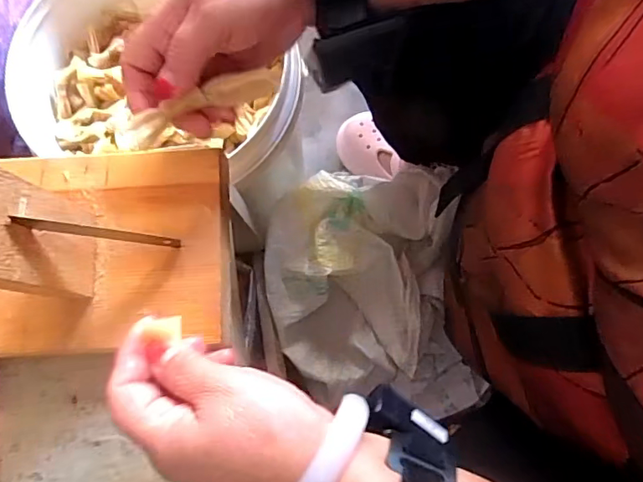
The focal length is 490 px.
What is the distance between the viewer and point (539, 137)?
0.297 m

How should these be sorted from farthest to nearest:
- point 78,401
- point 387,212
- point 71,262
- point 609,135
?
point 387,212 > point 78,401 > point 71,262 > point 609,135

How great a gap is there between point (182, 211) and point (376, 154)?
475 mm

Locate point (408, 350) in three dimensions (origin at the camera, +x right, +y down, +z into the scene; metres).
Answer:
(0.099, 0.124, 0.553)

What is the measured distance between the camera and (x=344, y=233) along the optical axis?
1.918 ft

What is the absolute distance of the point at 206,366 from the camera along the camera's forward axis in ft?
0.820

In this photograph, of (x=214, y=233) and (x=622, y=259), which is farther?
(x=214, y=233)

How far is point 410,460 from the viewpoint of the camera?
238 mm

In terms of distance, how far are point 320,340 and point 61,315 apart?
350 mm

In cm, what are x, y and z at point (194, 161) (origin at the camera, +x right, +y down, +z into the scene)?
(-8.9, -5.7, 35.6)

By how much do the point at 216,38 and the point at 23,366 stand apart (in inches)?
10.39

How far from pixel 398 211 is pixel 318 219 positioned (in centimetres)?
10.7

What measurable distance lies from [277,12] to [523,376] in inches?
10.67

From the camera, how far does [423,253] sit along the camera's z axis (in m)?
0.567

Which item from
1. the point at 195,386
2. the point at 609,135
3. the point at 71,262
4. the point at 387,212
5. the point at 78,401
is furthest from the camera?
the point at 387,212

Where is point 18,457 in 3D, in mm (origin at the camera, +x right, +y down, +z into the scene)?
(-204, 146, 349)

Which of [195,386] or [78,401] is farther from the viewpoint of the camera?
[78,401]

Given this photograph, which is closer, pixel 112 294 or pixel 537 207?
pixel 537 207

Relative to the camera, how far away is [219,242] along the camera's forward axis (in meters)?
0.348

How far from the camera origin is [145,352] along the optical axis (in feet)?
0.888

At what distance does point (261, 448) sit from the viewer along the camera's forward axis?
223mm

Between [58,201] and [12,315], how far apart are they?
94mm

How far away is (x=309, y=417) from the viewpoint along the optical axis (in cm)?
23.6
